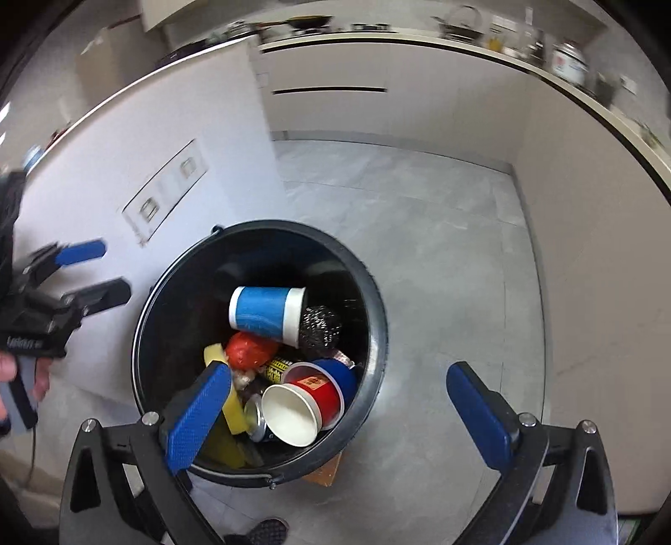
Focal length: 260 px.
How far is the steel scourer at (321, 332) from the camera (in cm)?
30.4
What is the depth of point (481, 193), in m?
1.210
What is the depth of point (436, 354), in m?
0.823
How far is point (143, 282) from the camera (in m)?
0.340
